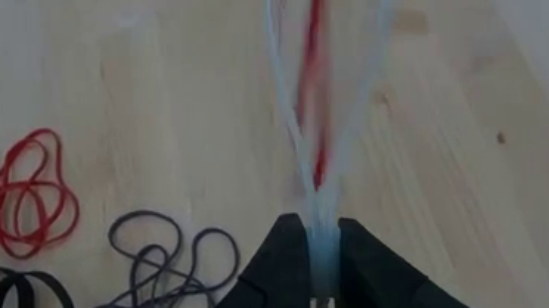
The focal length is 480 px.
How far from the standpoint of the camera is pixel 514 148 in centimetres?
26.9

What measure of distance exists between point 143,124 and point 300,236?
0.231 meters

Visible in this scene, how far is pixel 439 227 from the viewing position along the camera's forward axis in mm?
257

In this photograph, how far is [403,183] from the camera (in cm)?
26.9

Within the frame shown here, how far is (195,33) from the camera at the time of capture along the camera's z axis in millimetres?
324

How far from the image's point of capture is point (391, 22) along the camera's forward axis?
0.309m

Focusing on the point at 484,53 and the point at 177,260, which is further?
the point at 484,53

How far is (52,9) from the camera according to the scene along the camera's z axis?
347mm

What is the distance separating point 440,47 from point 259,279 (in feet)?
0.863

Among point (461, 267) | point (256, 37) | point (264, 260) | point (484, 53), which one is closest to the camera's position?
point (264, 260)

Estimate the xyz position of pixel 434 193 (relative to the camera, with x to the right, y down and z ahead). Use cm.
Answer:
(8.8, 2.2, 26.5)

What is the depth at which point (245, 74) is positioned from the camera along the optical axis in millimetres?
308

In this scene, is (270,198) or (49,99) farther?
(49,99)

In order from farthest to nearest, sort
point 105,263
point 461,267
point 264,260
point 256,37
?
1. point 256,37
2. point 105,263
3. point 461,267
4. point 264,260

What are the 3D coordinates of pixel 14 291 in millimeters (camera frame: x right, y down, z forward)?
(-146, 77, 263)

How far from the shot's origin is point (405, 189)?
0.877 ft

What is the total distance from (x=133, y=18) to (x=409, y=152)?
0.209 metres

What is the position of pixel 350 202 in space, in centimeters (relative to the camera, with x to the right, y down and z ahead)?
(4.2, 2.7, 26.8)

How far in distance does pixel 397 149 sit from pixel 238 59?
4.59 inches

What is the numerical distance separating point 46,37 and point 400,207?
26.9 cm

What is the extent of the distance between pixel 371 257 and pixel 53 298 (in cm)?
24.2

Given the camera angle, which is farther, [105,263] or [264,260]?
[105,263]

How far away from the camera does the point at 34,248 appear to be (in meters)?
0.279
